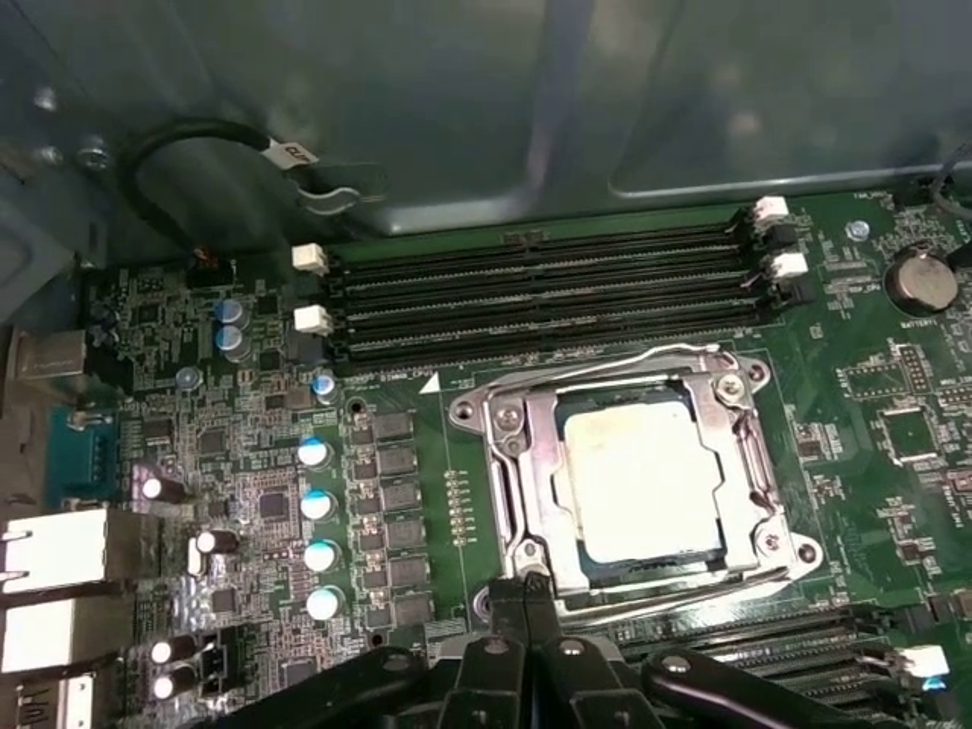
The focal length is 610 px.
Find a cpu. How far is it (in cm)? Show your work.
Position in the image: (638, 479)
Edge pixels: (624, 404), (652, 558)
Span in pixels = √((652 - 624)² + (558 - 404)²) = 157 px
Actual span ≈ 4.4 cm
Depth = focal length × actual span / span in pixels = 610 × 4.4 / 157 = 17.1 cm
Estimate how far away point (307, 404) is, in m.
0.181
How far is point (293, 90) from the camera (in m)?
0.142
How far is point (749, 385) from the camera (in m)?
0.186
